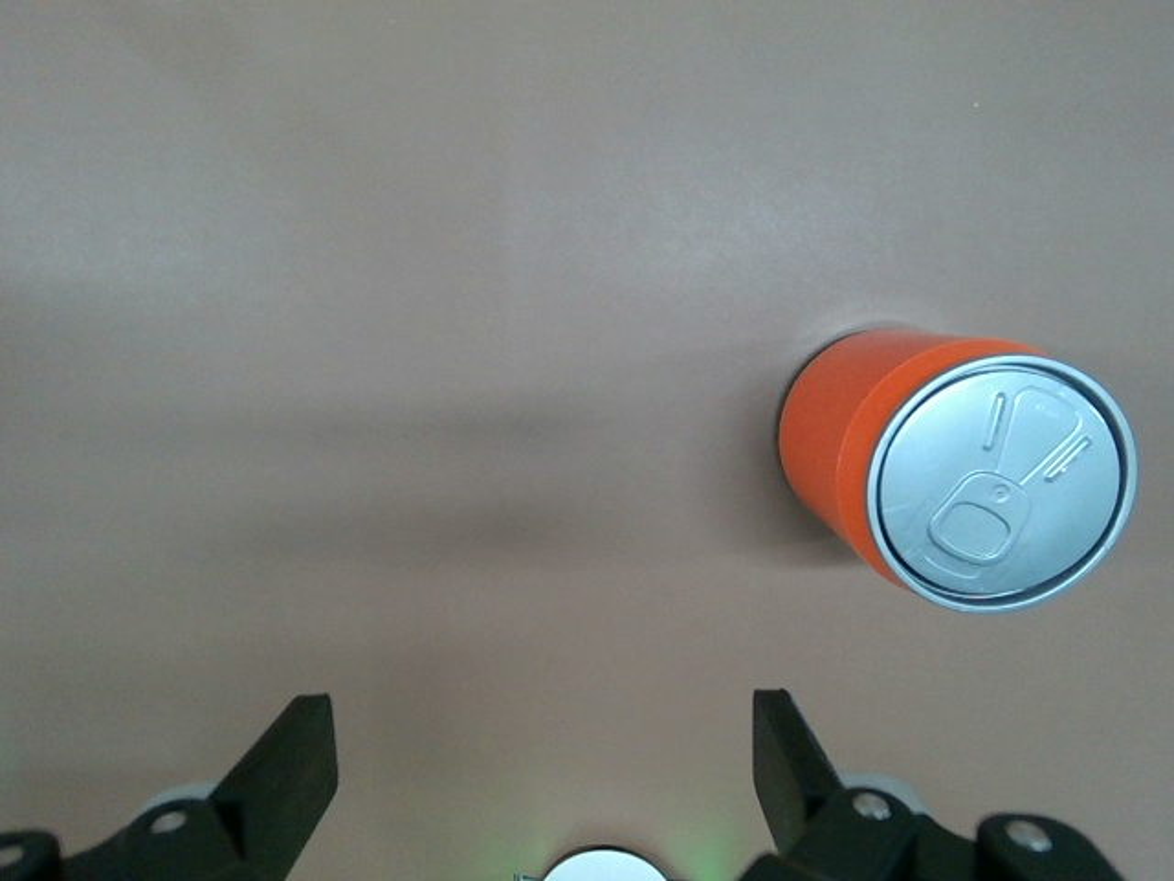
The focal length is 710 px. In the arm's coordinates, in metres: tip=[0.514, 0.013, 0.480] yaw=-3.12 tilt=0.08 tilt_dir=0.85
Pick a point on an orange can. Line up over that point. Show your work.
Orange can: pixel (956, 479)
Where the gripper would land: (604, 413)
Gap right in the image ≈ 0.229 m
Gap up in the image ≈ -0.018 m
Image right, in the arm's axes = (cos(yaw), sin(yaw)) = (cos(-3.12), sin(-3.12)) = (-1.000, -0.022)
Image up, in the arm's axes = (-sin(yaw), cos(yaw)) = (0.022, -1.000)
Move = gap right · image right + gap up · image up = 0.229 · (-1.000, -0.022) + (-0.018) · (0.022, -1.000) = (-0.229, 0.013) m
Goal = tip + move = (0.514, 0.013) + (-0.229, 0.013) = (0.285, 0.026) m
Distance to move = √((-0.229)² + 0.013²) = 0.229 m
Lined up before moving (within 0.02 m)? 0.229 ≥ 0.02, so no
